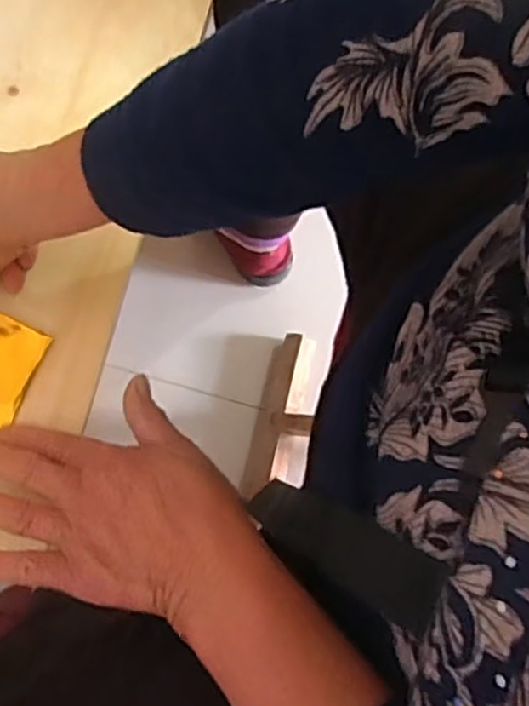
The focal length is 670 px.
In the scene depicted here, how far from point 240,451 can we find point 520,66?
2.106 feet

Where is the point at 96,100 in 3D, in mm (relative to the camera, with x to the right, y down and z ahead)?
(-119, -177, 446)

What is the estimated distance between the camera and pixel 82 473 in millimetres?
346

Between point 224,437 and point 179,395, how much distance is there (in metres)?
0.074

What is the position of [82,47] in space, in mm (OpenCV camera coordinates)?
(-132, -219, 454)

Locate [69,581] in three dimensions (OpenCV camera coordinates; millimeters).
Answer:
(-100, 113, 332)

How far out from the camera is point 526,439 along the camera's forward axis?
0.235m

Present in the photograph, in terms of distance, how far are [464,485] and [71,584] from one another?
191 mm

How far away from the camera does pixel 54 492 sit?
0.341 meters

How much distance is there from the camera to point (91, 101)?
44.5 cm

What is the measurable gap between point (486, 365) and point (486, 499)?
0.253ft

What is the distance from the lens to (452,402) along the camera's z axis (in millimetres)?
294

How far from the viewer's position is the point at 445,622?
234mm

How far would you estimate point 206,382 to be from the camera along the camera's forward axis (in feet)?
2.747

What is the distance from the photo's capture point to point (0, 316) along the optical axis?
0.400 metres

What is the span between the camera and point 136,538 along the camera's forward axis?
1.081ft
